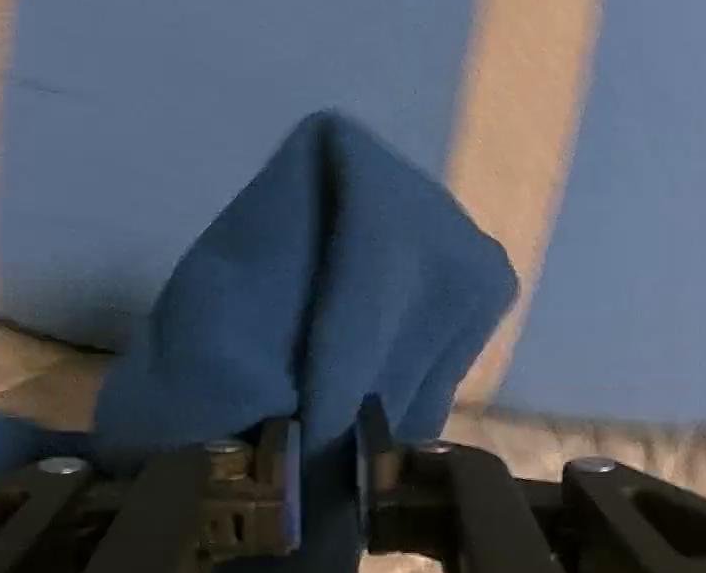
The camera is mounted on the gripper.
How far is the surface at (393, 33) from where the picture was taken?
24.8 centimeters
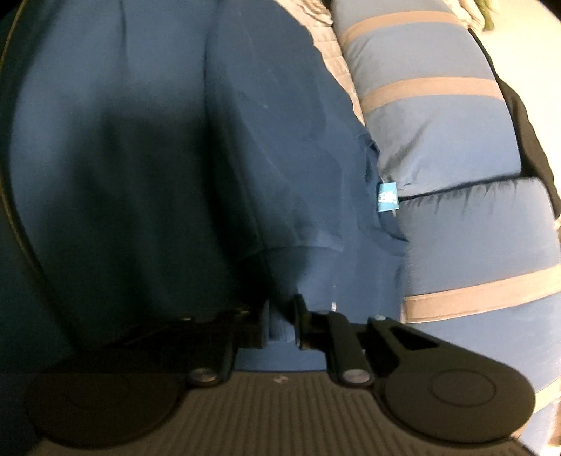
How far is the surface at (117, 247) from where the picture was taken?
10.4 centimeters
